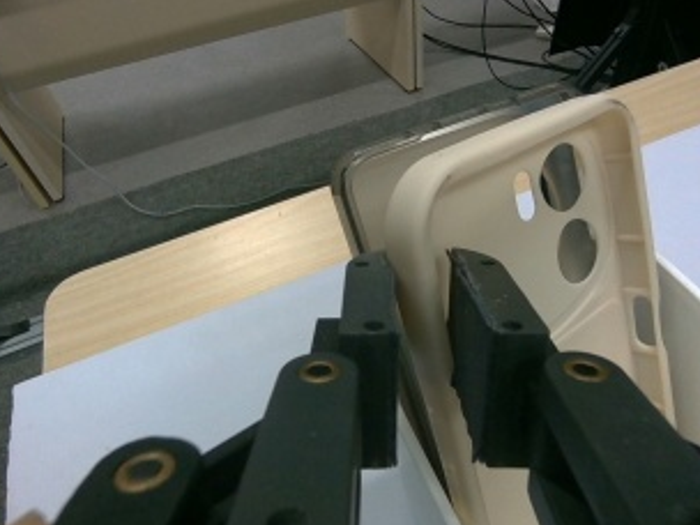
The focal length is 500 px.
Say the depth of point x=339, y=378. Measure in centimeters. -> 7 cm.
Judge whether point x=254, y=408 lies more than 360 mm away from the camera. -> No.
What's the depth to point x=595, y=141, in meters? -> 0.12 m.
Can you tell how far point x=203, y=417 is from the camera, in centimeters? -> 24 cm.
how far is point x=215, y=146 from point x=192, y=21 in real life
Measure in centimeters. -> 40 cm.
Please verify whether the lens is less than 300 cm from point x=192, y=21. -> Yes.
